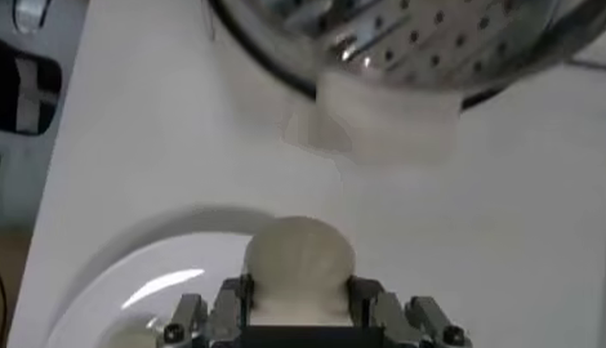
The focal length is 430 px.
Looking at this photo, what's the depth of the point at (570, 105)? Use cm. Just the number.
49.8
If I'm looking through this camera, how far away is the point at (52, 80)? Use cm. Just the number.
87.3
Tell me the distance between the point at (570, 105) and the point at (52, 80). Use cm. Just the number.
91.6
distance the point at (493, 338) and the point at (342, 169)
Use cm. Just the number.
23.5
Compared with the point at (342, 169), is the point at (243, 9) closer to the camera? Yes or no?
yes
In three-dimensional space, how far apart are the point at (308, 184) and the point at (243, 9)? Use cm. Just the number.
22.1
